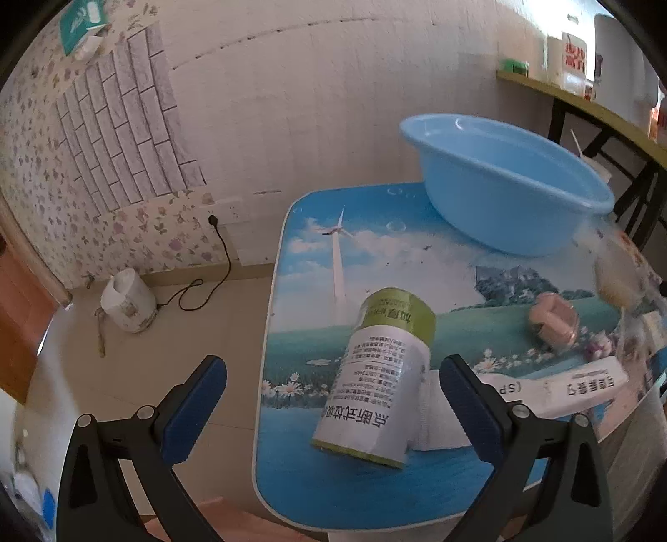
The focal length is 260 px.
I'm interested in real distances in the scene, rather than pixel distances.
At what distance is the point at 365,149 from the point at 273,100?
288mm

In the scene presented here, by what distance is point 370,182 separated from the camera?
723 millimetres

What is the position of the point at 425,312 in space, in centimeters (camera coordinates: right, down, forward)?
(5.2, 1.7, 13.8)

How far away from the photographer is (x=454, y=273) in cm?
20.9

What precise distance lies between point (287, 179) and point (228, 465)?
87.5 centimetres

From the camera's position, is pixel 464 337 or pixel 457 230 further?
pixel 457 230

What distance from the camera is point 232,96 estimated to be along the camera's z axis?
0.506 meters

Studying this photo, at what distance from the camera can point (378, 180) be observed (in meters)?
0.716

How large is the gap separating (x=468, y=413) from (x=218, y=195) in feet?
2.820

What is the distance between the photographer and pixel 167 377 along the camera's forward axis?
0.754 m

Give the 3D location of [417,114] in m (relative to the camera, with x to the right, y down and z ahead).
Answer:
(0.225, -0.451, 0.552)

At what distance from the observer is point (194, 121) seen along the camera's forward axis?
546 millimetres

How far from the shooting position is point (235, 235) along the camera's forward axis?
2.858 feet

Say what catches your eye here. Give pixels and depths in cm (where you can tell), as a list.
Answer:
- picture-printed table (317, 480): 11.6 cm
- power cord (230, 262)
- pink tape roll (552, 319)
- light blue plastic basin (509, 184): 13.5 cm
- white jar (127, 302): 78.0 cm
- white tube box (571, 390)

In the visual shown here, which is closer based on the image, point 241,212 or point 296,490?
point 296,490

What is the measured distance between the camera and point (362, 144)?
2.074 ft

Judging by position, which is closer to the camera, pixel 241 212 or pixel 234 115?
pixel 234 115

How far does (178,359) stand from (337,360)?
0.889m
